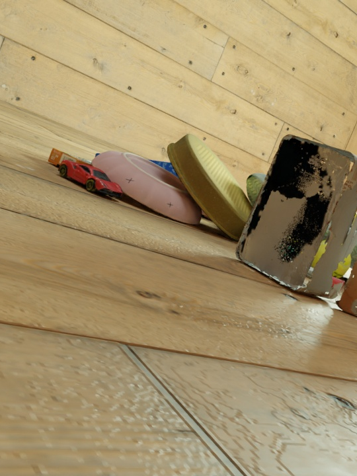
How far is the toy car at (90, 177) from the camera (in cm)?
85.3
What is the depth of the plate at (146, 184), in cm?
95.8
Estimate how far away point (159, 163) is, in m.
1.10
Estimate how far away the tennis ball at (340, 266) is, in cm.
97.0
